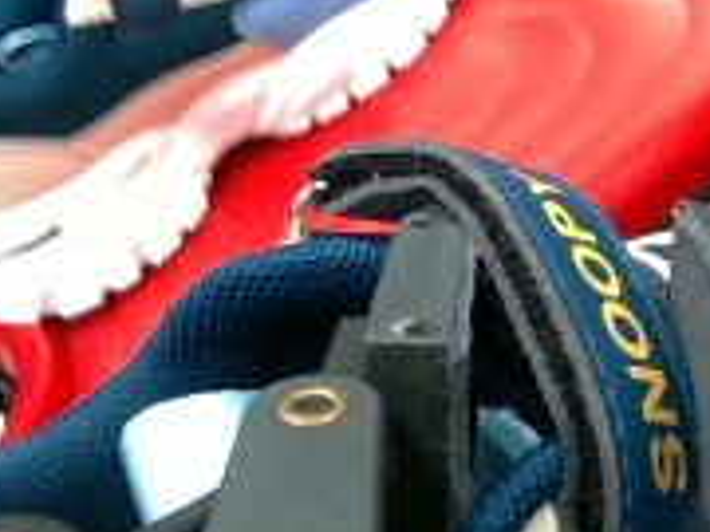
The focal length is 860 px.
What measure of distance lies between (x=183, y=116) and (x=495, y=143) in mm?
104

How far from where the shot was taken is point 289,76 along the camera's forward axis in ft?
0.982

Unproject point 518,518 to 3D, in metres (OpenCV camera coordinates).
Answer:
(0.015, 0.023, 0.077)

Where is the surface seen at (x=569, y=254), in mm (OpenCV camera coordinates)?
(23, -1, 89)

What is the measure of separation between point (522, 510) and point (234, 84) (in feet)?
0.786

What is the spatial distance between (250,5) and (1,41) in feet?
0.280

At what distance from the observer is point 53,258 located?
29.3 cm

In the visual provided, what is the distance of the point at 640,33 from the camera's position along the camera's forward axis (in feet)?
0.857

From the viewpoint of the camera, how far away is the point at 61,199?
0.951 feet

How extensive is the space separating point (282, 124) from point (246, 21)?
3.7cm

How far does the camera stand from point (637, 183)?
223 millimetres

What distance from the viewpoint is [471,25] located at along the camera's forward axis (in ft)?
1.025

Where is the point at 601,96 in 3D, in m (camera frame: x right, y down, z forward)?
(0.076, -0.052, 0.255)

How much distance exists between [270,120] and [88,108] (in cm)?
5.9

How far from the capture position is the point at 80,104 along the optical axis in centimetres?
27.8

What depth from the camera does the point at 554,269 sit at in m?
0.086

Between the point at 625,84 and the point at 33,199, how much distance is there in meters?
0.190

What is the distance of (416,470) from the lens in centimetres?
7.6
